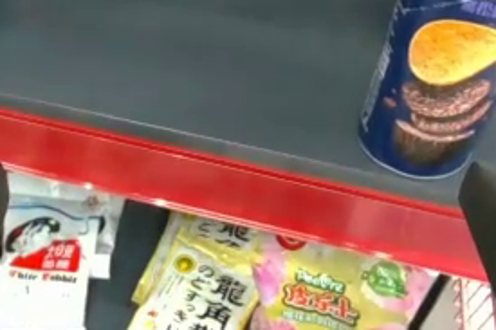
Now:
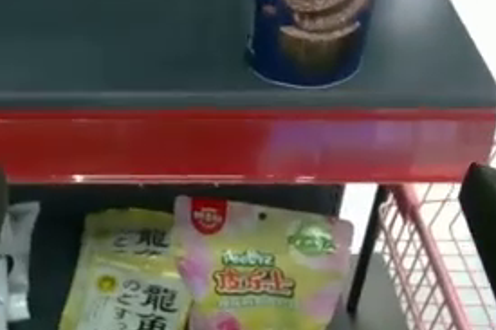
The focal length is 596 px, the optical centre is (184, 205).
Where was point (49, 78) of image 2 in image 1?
[176, 112]
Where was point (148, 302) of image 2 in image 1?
[219, 290]
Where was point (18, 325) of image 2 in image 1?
[98, 283]
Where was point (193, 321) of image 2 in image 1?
[256, 321]
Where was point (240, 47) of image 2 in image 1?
[356, 119]
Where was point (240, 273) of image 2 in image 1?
[310, 292]
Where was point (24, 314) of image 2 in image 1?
[105, 274]
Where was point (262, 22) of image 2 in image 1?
[380, 109]
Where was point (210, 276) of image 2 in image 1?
[280, 287]
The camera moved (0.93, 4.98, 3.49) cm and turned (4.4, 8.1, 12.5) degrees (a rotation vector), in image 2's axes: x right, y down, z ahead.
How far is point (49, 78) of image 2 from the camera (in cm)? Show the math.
Same point in image 1: (176, 112)
Lens distortion: small
Corrected for the turn = (176, 112) rotated by (-4.4, -8.1, -12.5) degrees = (77, 170)
Disparity in y = 170 - 78 = 92 px
Pixels from centre = 170 - 205 = -35 px
Depth = (focal length × move down - pixels from centre × move ahead) / disparity = (596 × 4.98 - (-35) × 3.49) / 92 = (2968.08 - (-122.15)) / 92 = 3090.23 / 92 = 33.6 cm
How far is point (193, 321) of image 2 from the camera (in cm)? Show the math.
Same point in image 1: (256, 321)
Lens distortion: small
Corrected for the turn = (256, 321) rotated by (-4.4, -8.1, -12.5) degrees = (201, 358)
Disparity in y = 358 - 321 = 37 px
Pixels from centre = 358 - 205 = 153 px
Depth = (focal length × move down - pixels from centre × move ahead) / disparity = (596 × 4.98 - 153 × 3.49) / 37 = (2968.08 - 533.97) / 37 = 2434.11 / 37 = 65.8 cm
